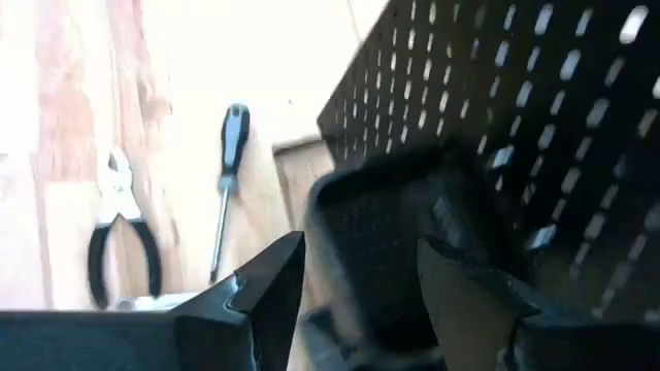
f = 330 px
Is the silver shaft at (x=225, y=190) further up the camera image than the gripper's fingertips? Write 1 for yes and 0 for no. 1.
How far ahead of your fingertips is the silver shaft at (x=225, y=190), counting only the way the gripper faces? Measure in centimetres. Approximately 24.1 cm.
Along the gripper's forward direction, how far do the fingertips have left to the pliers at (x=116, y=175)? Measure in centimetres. Approximately 21.7 cm.
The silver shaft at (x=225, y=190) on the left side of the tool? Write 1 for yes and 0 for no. 1
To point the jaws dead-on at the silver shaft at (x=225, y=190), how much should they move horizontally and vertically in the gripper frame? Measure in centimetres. Left by 12.7 cm, down by 7.5 cm.
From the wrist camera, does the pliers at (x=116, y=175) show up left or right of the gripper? Left.
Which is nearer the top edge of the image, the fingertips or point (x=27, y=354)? The fingertips.
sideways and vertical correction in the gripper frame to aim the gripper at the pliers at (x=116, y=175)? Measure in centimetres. Left by 22.8 cm, down by 5.0 cm.
